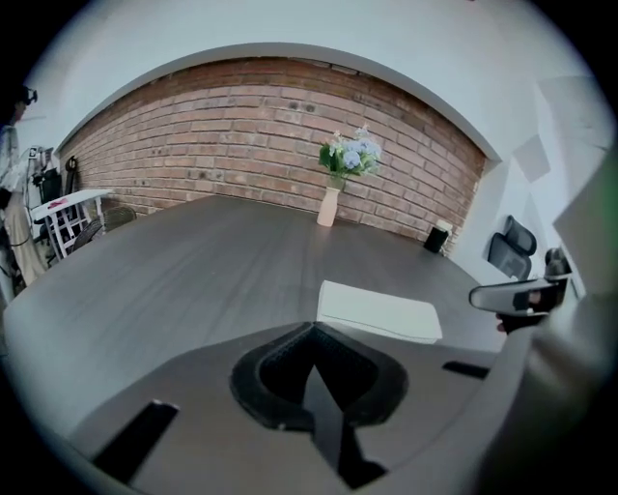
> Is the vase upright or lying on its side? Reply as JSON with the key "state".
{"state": "upright"}
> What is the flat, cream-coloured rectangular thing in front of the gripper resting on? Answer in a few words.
On the table
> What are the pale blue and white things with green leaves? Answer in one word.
Flowers
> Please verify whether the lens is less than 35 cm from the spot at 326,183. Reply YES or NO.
NO
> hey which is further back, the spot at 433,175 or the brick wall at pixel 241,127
It's the spot at 433,175.
